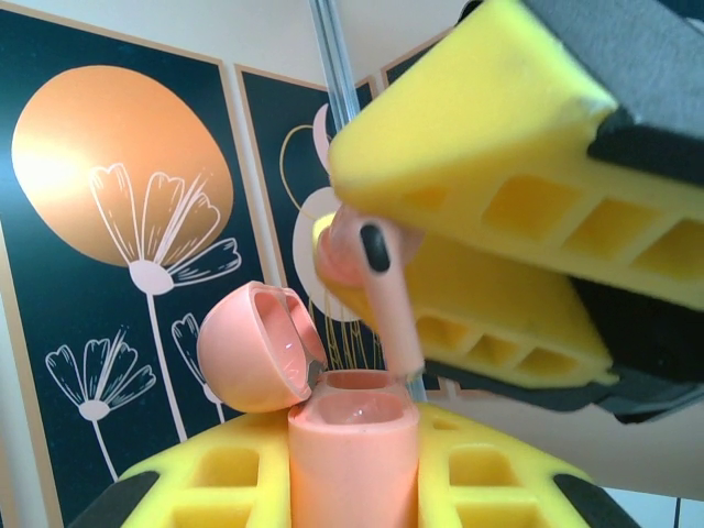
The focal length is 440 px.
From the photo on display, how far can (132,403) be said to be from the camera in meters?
0.492

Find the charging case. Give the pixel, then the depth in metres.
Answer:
(352, 463), 0.069 metres

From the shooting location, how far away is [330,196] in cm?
81.0

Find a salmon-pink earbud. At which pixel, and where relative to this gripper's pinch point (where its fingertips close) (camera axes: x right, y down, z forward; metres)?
[384,308], offset (0.004, -0.028, -0.028)

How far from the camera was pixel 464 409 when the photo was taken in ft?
2.605

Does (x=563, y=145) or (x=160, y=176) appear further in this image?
(x=160, y=176)

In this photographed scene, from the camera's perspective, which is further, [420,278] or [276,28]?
[276,28]

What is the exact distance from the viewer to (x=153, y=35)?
23.55 inches

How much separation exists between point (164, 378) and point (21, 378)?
14.3cm

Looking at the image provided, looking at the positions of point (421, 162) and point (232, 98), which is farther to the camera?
point (232, 98)

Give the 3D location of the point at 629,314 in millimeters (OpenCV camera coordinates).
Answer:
(60, 10, 93)

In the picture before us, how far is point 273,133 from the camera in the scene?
0.731 meters

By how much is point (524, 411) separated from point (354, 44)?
0.748m

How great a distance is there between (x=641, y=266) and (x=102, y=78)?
2.070 ft

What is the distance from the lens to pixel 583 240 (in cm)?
6.5

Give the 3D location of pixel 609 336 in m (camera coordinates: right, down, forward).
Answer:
(0.053, 0.014, 0.089)

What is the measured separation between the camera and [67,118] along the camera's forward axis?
1.628 ft

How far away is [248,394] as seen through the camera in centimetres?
8.0

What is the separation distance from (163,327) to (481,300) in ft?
1.712
